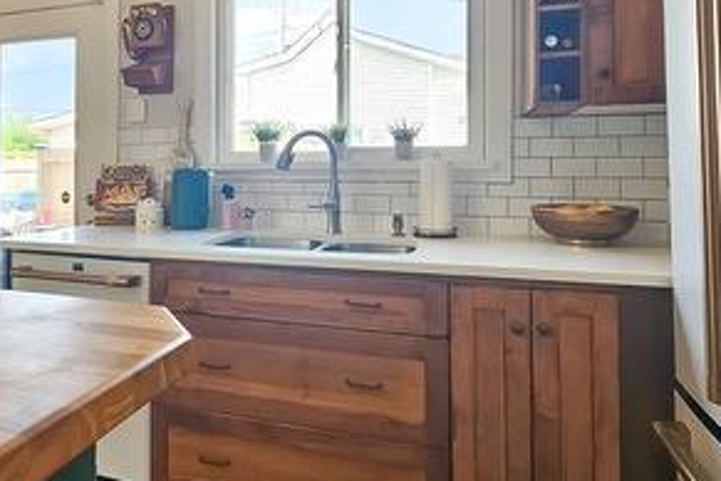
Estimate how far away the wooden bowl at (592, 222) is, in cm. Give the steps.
Edges: (532, 218), (639, 218)
True span ≈ 33.6 cm
Span in the image = 639 - 532 = 107 px
Focal length ≈ 600 px
Distance = focal length * true span / span in the image = 600 * 33.6 / 107 = 188.4 cm
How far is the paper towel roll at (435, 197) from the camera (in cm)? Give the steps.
Edges: (431, 156), (435, 237)
True span ≈ 29.8 cm
Span in the image = sqrt((435 - 431)^2 + (237 - 156)^2) = 81 px
Distance = focal length * true span / span in the image = 600 * 29.8 / 81 = 220.7 cm
